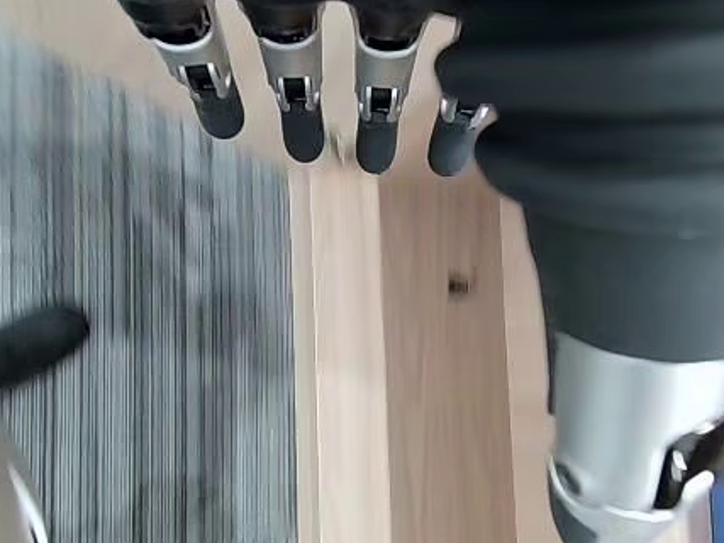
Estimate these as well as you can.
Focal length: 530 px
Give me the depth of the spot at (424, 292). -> 29.7 inches
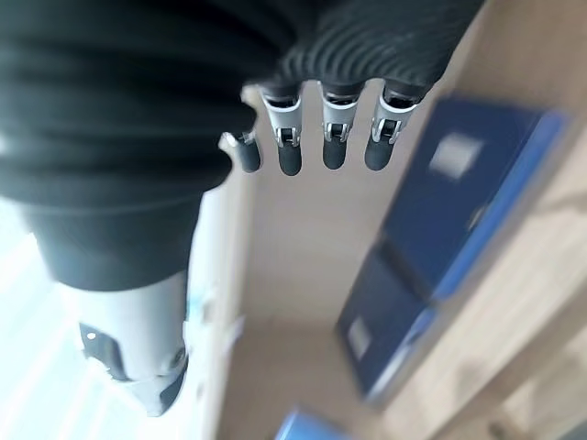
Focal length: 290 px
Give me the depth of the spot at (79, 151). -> 2.0 inches
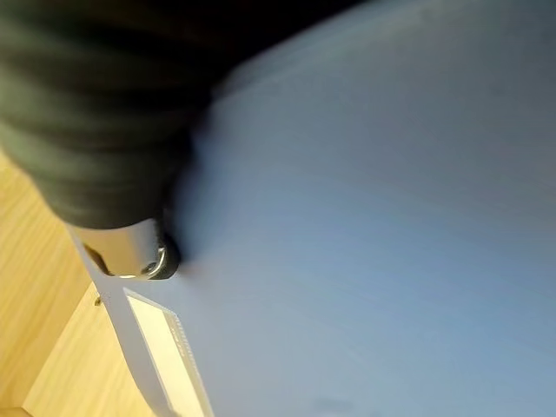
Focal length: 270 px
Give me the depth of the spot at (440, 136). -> 2.1 inches
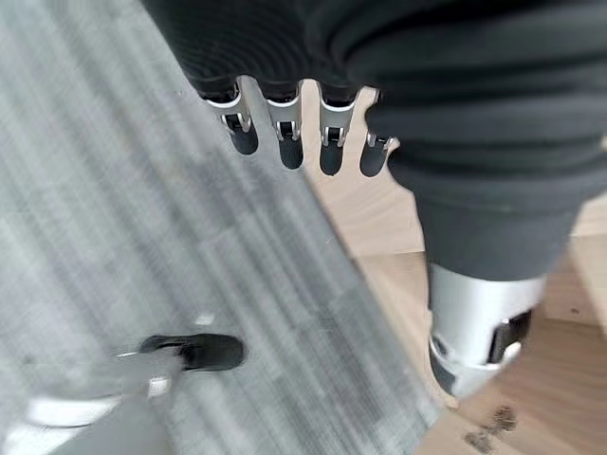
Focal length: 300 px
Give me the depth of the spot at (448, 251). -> 2.7 inches
